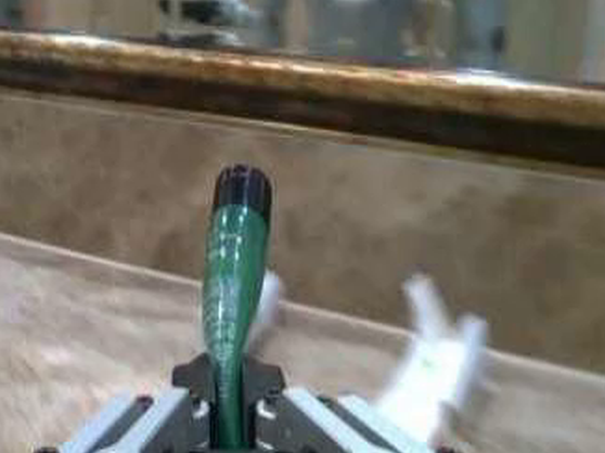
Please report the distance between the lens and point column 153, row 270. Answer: 24.1 in.
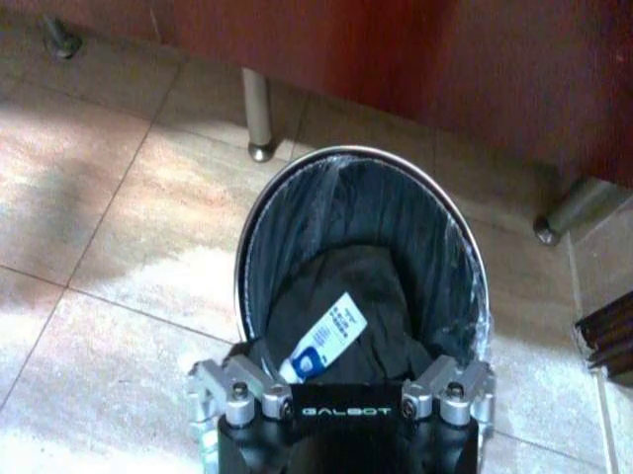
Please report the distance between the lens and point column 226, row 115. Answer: 27.9 in.
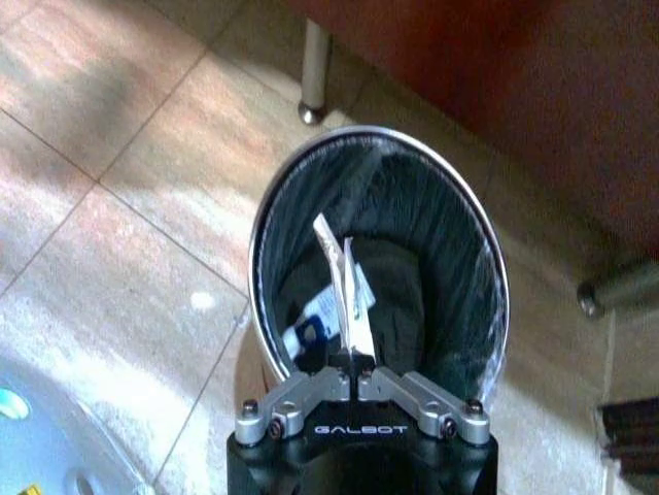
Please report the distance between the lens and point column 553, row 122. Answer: 15.8 in.
